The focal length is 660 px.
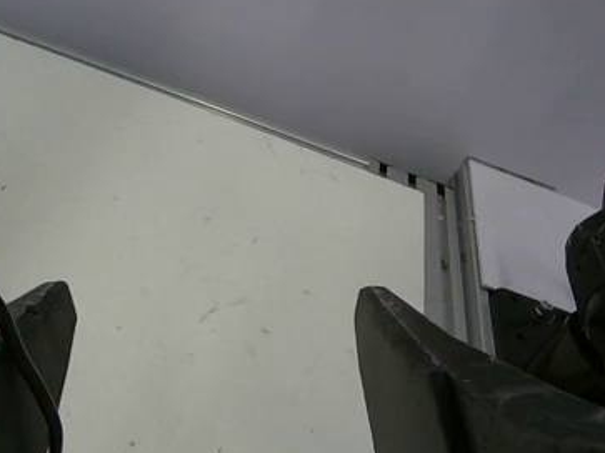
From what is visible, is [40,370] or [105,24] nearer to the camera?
[40,370]

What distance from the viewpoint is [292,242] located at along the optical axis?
47.9cm

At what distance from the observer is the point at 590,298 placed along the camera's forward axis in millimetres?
361

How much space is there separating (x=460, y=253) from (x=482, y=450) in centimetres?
50.8

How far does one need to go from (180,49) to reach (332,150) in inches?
6.91

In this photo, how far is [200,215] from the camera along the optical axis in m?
0.467

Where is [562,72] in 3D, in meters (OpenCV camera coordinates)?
(0.227, -0.136, 0.600)

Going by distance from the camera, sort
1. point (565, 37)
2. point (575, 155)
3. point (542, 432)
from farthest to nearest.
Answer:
point (575, 155) → point (565, 37) → point (542, 432)

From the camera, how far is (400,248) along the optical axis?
0.520 metres

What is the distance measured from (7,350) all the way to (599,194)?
66.4cm

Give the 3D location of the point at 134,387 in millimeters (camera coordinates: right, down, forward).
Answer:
(-89, 85, 339)

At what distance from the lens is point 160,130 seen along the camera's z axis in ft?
1.744

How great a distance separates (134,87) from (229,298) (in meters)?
0.252

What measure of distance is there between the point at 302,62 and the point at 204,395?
36.3 centimetres

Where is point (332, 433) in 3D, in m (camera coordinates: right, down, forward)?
(0.016, 0.114, 0.363)

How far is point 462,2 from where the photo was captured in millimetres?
573

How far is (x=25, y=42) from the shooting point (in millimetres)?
566

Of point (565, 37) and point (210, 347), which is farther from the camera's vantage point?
point (565, 37)

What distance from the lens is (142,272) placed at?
40.4 cm

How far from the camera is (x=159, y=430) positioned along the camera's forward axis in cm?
32.5

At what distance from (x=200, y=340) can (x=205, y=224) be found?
10.8 cm

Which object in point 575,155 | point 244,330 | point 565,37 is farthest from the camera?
point 575,155
